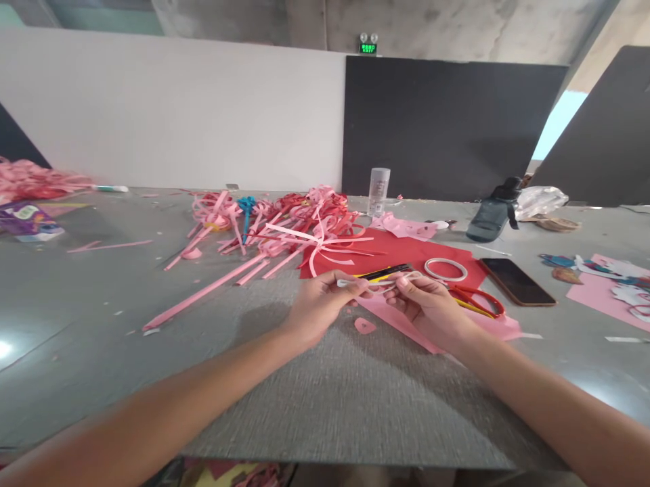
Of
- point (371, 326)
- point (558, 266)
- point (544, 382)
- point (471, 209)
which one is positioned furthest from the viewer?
point (471, 209)

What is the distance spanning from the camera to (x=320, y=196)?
70.8 centimetres

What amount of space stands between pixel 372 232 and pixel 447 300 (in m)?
0.390

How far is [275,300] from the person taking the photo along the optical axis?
0.404 metres

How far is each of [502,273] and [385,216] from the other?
0.408m

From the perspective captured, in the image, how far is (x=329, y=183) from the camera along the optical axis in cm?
92.7

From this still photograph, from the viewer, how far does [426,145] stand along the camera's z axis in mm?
992

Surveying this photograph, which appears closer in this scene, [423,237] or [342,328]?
[342,328]

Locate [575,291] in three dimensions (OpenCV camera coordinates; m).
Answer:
(0.524, 0.134, 0.361)

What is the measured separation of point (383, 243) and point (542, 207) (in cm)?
62.8

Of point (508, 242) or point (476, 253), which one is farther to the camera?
point (508, 242)

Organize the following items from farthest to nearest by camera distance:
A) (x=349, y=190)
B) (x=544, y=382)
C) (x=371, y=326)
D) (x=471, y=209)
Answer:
(x=349, y=190) → (x=471, y=209) → (x=371, y=326) → (x=544, y=382)

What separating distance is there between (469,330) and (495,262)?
1.116 ft

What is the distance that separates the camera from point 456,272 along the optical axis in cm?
42.8

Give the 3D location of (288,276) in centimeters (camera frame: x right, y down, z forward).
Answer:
(-7.1, 9.0, 46.2)

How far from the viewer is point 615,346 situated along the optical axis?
0.835 feet

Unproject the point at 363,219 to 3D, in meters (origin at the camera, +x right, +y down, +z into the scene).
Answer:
(0.136, -0.111, 0.726)

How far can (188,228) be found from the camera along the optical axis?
0.707 meters

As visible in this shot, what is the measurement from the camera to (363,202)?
0.850m

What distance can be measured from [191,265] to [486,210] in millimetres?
730

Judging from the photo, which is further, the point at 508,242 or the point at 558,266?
the point at 508,242

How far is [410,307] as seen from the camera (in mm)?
297

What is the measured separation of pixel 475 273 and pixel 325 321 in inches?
14.60
